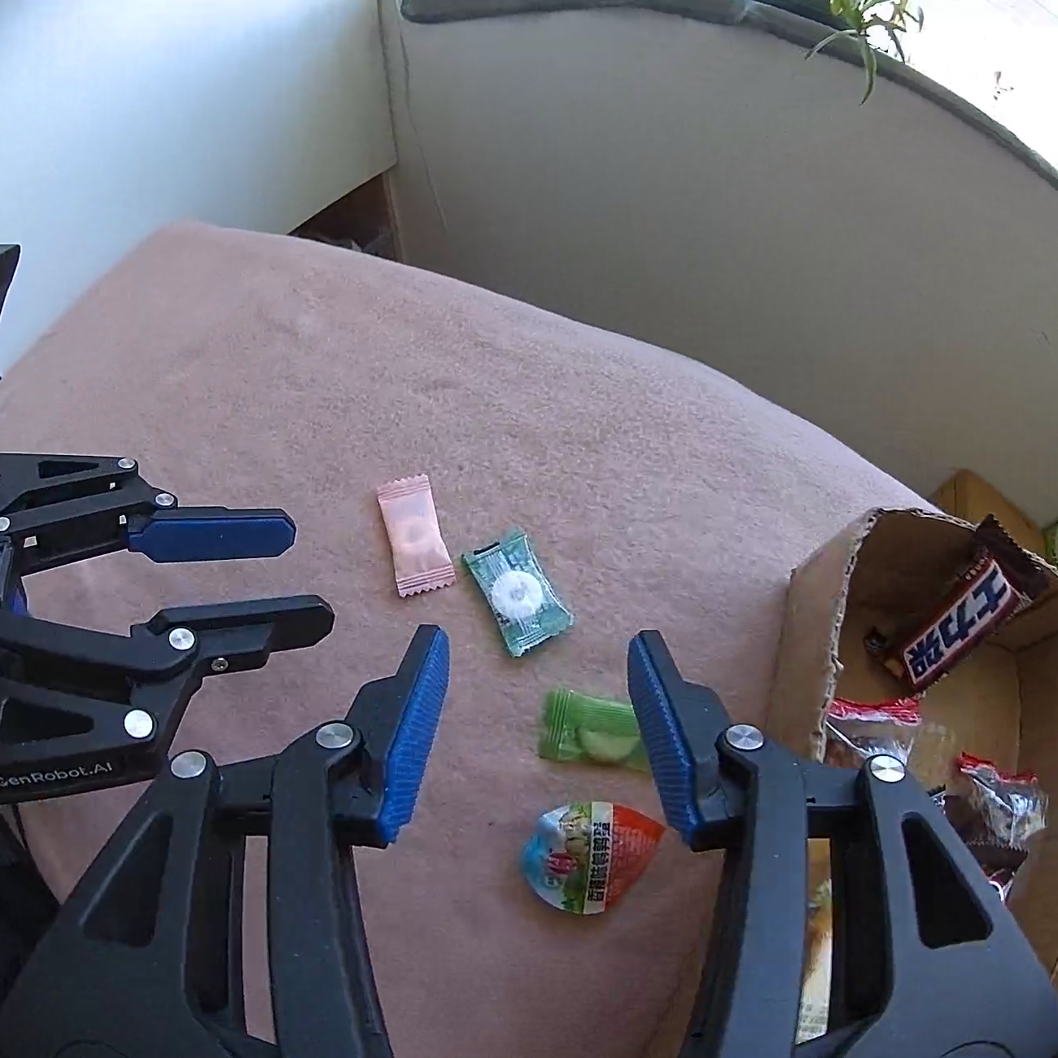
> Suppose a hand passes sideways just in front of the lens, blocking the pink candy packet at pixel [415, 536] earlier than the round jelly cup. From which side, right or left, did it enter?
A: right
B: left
B
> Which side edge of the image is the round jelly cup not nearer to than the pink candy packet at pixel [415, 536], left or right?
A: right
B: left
B
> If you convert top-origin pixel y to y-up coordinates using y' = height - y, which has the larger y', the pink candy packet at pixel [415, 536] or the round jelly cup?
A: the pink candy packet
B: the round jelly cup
A
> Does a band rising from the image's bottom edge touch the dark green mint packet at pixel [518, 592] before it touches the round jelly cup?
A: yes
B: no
B
